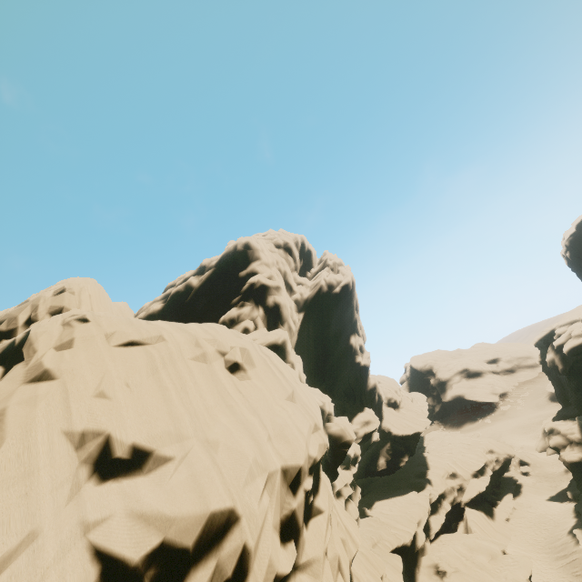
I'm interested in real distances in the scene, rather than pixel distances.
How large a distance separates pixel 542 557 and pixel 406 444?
16119 millimetres

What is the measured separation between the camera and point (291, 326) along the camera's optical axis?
32.0 meters

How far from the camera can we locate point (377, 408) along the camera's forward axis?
45.7 meters

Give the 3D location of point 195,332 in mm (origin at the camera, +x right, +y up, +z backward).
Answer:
(-4483, -1952, -13727)

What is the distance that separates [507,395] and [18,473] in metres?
100

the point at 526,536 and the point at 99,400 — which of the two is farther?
the point at 526,536

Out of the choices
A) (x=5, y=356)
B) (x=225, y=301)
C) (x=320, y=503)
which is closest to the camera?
(x=320, y=503)

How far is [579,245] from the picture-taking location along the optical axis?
157ft

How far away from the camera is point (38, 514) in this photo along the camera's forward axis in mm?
6098

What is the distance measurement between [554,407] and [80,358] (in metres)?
87.1

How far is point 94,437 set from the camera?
780cm

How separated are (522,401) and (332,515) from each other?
3428 inches

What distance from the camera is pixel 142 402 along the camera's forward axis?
9172mm

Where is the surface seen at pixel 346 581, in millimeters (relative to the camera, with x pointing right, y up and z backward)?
(1880, -9766, -9781)

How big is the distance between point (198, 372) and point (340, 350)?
31246mm

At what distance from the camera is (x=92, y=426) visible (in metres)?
7.92

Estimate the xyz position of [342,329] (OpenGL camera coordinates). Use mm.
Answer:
(7272, -5470, -41188)

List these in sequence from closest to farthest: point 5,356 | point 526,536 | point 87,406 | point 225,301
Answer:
point 87,406, point 5,356, point 225,301, point 526,536

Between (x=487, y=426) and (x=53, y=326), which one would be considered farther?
(x=487, y=426)

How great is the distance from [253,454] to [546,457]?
63.9 m

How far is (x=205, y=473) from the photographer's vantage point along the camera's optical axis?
8.25 metres

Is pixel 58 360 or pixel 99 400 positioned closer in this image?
pixel 99 400

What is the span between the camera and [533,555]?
31234mm
